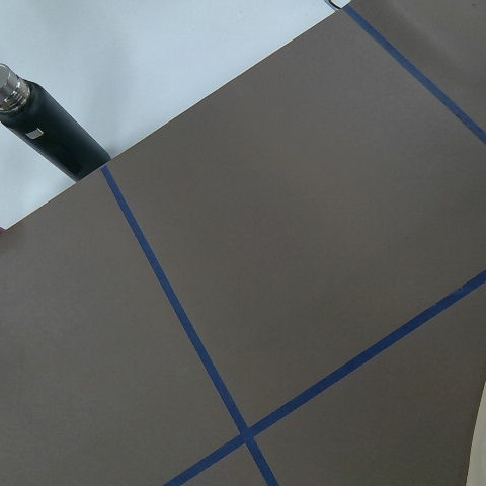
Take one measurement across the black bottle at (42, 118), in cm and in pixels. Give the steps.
Real size ≈ 6.5 cm
Edge pixels: (22, 138), (57, 104)
Size in the image = sqrt((57 - 22)^2 + (138 - 104)^2) = 49 px
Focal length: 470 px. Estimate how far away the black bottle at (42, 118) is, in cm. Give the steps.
Depth = focal length * real size / size in the image = 470 * 6.5 / 49 = 62.3 cm
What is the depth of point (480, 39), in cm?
58.4
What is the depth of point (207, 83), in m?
0.79
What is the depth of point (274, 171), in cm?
58.6
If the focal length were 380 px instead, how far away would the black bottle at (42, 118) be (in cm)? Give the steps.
Depth = focal length * real size / size in the image = 380 * 6.5 / 49 = 50.4 cm
